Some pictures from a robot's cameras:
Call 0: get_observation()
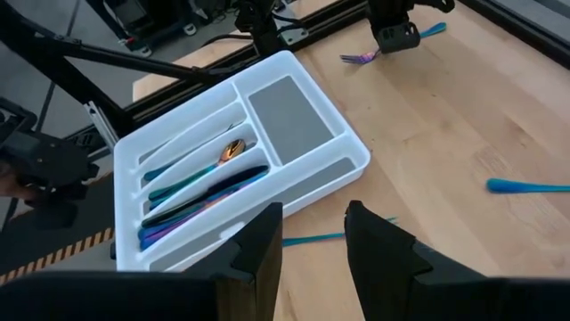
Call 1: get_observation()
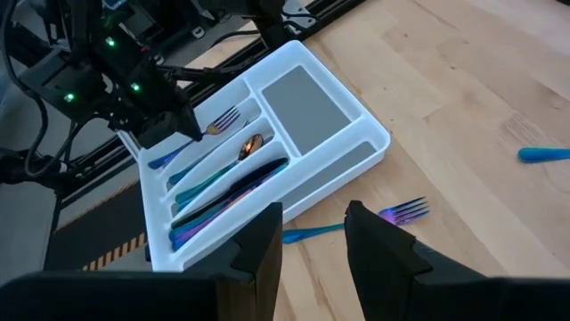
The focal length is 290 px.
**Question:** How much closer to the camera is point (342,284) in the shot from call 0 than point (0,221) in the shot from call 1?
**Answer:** 2.131 m

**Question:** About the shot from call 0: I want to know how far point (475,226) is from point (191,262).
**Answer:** 0.374 m

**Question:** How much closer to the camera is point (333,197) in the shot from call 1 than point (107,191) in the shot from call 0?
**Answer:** 1.392 m

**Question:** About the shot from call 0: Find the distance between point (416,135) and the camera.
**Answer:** 0.429 m

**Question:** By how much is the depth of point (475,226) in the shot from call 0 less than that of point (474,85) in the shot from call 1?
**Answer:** 0.063 m

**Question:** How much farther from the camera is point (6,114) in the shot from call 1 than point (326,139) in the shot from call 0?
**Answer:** 2.803 m

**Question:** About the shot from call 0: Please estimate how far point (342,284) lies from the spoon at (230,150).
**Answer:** 0.265 m

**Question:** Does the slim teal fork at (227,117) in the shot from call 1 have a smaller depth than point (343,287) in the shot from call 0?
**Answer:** no

